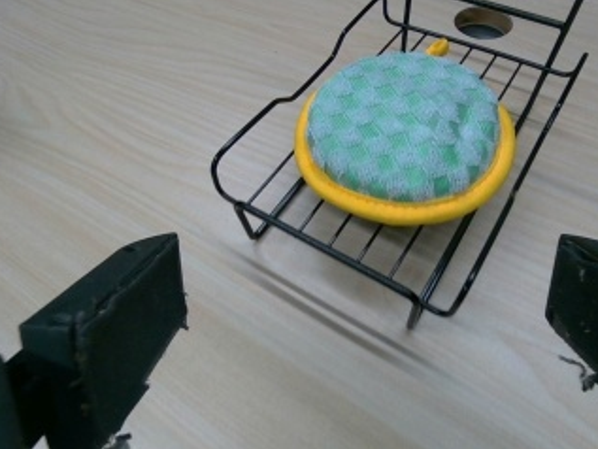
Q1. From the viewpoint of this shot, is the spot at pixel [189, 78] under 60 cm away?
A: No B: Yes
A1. B

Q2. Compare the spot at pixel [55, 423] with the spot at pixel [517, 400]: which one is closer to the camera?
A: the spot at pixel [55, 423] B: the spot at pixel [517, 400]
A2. A

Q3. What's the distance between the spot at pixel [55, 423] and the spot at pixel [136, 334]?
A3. 1.7 cm.

